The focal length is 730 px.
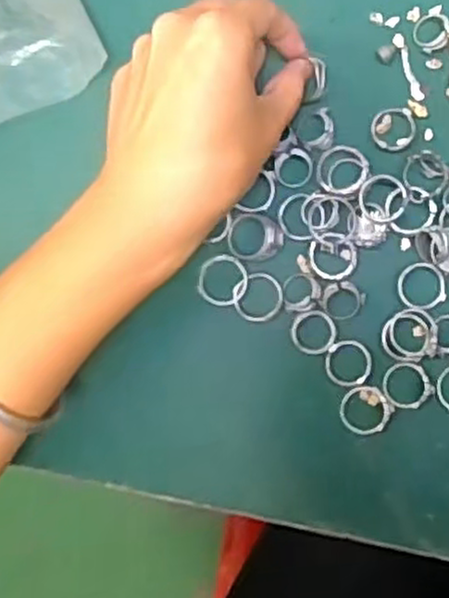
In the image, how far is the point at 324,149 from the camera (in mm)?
332

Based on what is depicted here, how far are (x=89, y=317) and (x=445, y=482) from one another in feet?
0.56

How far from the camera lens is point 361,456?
0.33 metres

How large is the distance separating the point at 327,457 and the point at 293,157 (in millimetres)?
137

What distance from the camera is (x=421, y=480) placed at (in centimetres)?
32.4

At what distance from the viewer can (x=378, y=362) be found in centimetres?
32.7

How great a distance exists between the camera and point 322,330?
331 millimetres

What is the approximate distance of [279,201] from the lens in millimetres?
335

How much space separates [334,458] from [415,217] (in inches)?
4.52

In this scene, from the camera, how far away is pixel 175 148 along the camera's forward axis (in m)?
0.28

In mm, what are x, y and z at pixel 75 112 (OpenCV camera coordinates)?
(-68, -89, 353)

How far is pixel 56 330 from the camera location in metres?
0.28

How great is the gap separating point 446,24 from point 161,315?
18.9 centimetres

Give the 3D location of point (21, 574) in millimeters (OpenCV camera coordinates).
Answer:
(-269, 376, 1119)

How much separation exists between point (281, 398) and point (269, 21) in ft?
0.54

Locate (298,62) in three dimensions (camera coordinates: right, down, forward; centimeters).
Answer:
(3.4, -10.8, 32.3)

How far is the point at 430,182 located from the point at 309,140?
0.06 meters

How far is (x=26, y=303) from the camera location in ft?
0.93
